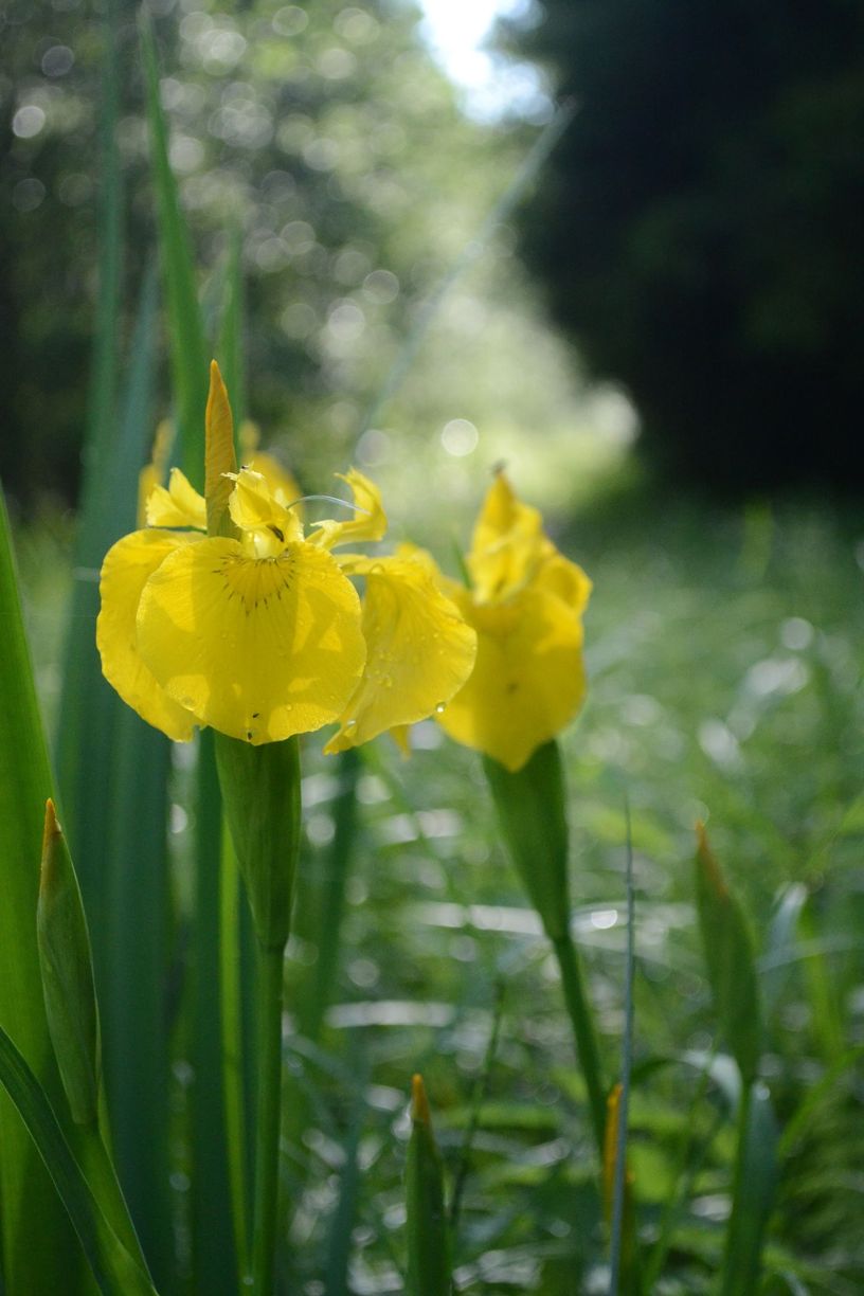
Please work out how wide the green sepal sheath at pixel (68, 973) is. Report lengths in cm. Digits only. 1.1
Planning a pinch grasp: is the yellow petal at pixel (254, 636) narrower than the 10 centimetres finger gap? yes
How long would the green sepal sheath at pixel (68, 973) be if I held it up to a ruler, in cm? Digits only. 7.5
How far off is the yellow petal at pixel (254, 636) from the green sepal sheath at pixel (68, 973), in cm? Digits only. 8.8
